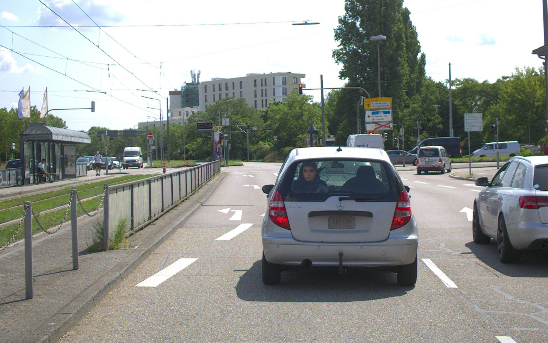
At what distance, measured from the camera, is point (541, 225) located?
12025mm

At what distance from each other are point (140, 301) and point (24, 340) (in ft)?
8.63

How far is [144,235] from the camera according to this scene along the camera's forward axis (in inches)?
631

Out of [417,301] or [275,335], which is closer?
[275,335]

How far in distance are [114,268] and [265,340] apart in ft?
14.0

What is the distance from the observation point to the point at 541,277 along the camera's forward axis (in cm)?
1198

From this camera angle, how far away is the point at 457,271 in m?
12.7

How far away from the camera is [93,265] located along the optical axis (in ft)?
40.0

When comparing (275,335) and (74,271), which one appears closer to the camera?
(275,335)

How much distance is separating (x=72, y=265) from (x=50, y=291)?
8.36 ft

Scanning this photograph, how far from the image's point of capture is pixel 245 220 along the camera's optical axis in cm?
2160

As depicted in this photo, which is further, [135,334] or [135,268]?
[135,268]

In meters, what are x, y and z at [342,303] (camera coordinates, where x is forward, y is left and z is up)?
(9.86, -0.71, -1.36)

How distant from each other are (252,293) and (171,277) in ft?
5.55

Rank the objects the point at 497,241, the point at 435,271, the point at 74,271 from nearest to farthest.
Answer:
the point at 74,271 < the point at 435,271 < the point at 497,241

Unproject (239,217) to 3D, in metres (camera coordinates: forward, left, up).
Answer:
(22.58, 0.76, -1.13)

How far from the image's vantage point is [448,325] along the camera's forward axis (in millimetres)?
8716

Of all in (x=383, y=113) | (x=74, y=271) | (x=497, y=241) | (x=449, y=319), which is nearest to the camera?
(x=449, y=319)

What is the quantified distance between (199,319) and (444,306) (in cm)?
260

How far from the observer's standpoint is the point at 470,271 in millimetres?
12663

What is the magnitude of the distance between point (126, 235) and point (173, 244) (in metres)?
1.87

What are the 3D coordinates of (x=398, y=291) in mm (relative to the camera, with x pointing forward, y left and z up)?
(10809, -1391, -1352)

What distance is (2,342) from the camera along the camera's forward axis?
7.30 m
